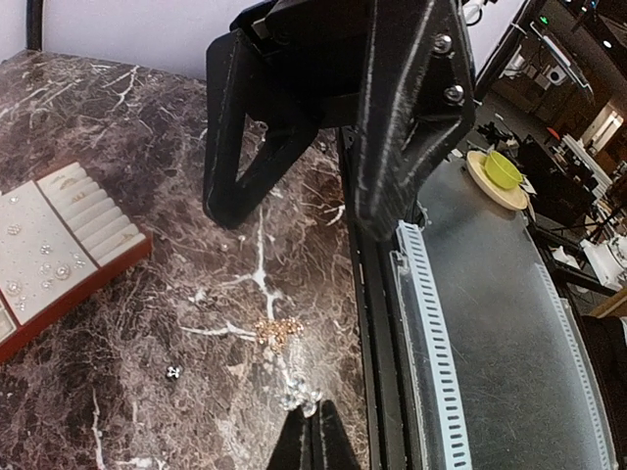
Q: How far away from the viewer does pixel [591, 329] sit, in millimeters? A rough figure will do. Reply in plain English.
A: From the viewpoint of this photo, pixel [591, 329] is 541 mm away.
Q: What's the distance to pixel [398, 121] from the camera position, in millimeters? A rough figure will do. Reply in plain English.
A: Pixel [398, 121] lies at roughly 80 mm from the camera.
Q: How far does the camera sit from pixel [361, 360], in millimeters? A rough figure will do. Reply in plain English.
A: Seen from the camera, pixel [361, 360] lies at a depth of 323 mm.
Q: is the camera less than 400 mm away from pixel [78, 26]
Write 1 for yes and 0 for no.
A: 0
